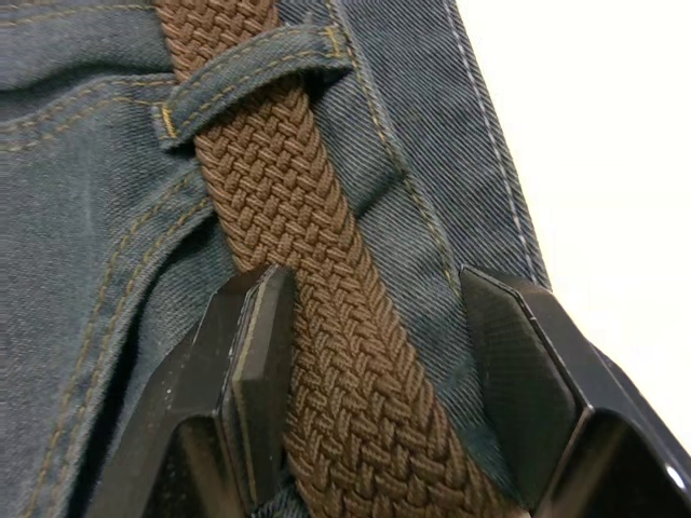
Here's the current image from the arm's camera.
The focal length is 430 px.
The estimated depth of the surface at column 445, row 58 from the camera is 10.6 centimetres.
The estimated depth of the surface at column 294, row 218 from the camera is 9.0 centimetres.
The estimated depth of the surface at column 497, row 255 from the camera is 9.6 centimetres.
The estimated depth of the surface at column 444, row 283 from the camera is 9.4 centimetres.
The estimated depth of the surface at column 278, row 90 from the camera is 9.3 centimetres.
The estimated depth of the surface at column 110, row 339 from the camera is 8.9 centimetres.
